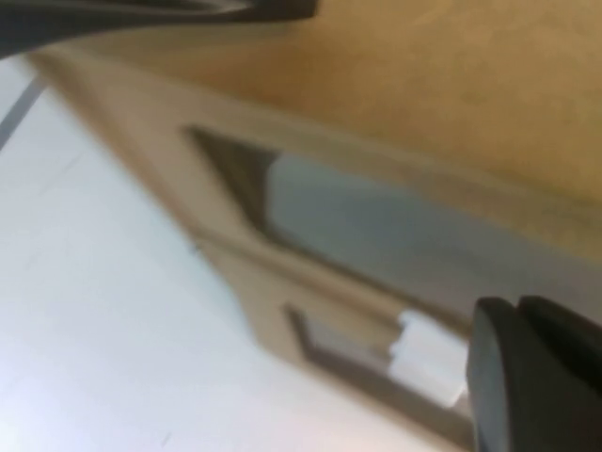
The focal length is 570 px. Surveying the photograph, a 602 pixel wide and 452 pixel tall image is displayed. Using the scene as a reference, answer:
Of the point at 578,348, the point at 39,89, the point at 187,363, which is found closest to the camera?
the point at 578,348

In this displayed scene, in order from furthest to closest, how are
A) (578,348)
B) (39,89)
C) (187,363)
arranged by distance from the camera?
(39,89) > (187,363) > (578,348)

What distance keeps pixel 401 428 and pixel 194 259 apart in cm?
22.7

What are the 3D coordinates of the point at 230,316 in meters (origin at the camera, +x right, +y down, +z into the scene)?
(-0.050, 0.068, 0.455)

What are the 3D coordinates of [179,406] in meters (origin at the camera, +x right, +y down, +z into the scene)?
(-0.085, 0.130, 0.426)

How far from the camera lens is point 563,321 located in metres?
0.100

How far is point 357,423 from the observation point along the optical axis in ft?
1.256

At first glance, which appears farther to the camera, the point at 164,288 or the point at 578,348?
the point at 164,288

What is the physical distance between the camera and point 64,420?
0.447m

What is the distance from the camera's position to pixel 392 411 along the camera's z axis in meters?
0.378

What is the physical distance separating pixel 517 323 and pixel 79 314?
464mm

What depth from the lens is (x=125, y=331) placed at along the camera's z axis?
1.564ft

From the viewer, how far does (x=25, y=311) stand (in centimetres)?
52.0

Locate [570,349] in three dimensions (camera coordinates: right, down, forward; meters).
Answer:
(0.044, 0.019, 0.092)

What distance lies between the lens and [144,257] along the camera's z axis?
51.5 cm

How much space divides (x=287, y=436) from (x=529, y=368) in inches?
13.07

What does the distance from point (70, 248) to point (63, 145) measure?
0.492 ft

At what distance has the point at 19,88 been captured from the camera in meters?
0.729

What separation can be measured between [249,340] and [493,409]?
0.349 meters

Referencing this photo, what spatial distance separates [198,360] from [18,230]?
0.268 metres

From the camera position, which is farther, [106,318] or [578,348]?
[106,318]

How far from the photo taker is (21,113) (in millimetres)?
697

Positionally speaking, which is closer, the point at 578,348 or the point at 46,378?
the point at 578,348
